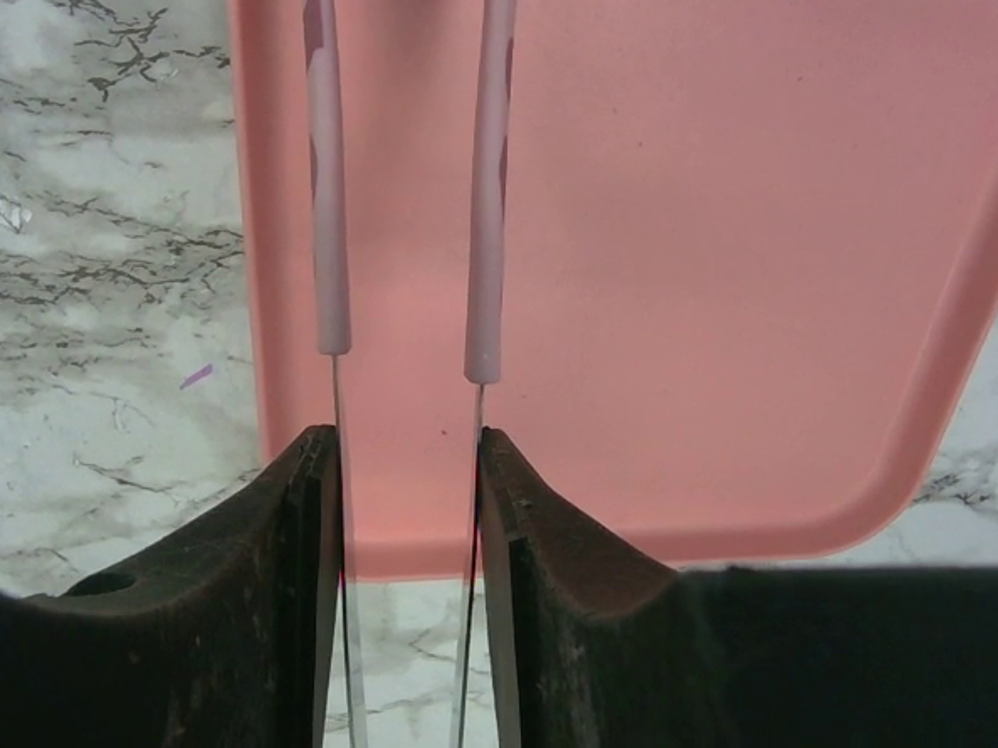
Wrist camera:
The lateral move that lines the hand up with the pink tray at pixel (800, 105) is 4.1 in to the right.
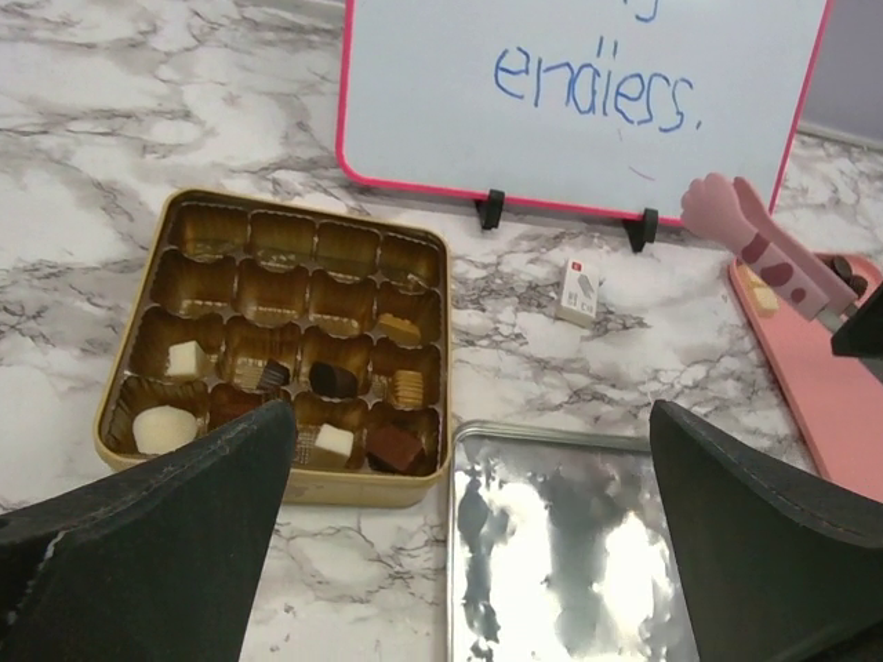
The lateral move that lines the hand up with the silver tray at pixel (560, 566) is 1.9 in to the right.
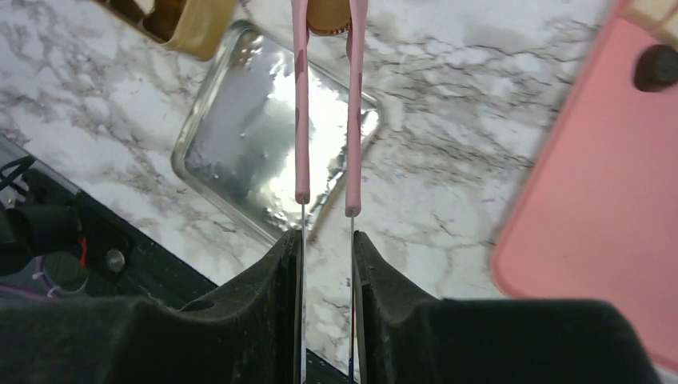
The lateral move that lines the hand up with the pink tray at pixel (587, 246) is 8.2 in to the right.
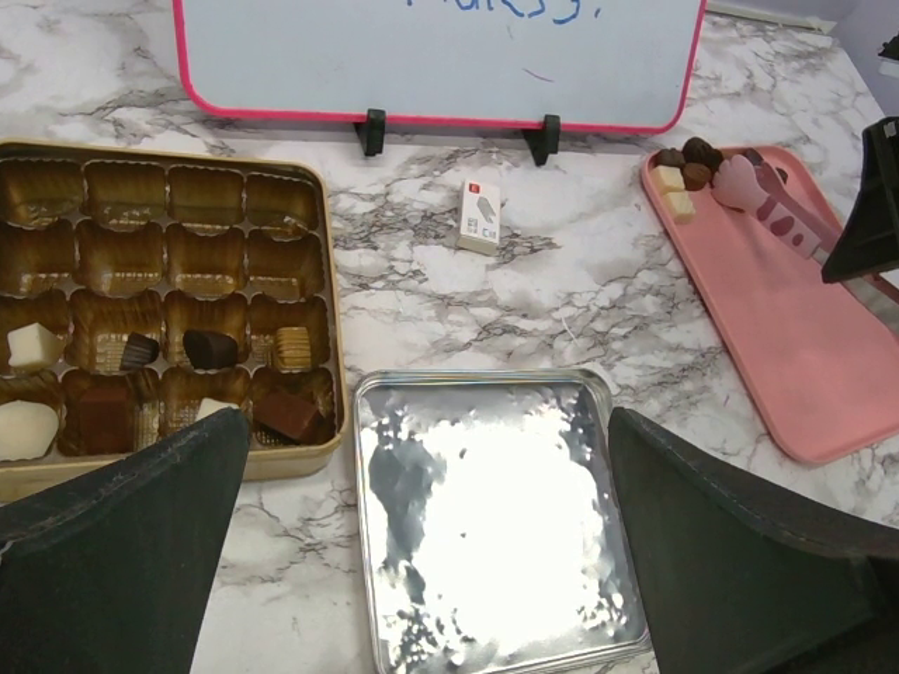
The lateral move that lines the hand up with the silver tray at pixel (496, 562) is 1.3 in to the right.
